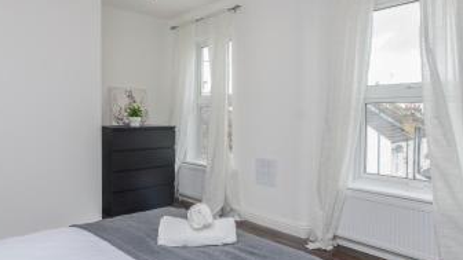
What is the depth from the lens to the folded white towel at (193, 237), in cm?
173.3
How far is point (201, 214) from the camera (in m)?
1.803
